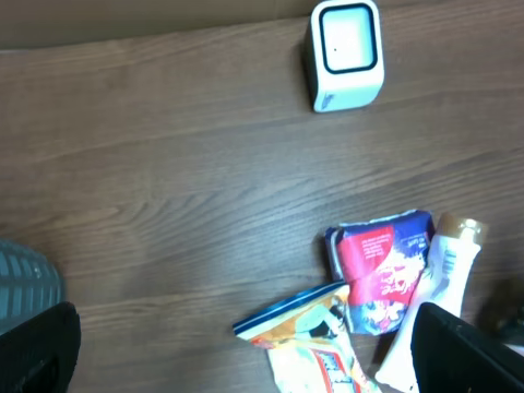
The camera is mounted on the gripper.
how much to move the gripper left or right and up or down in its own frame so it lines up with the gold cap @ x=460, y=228 right by 23.9 cm and down by 12.6 cm
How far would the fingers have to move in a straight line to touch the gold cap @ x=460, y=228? approx. 37.4 cm
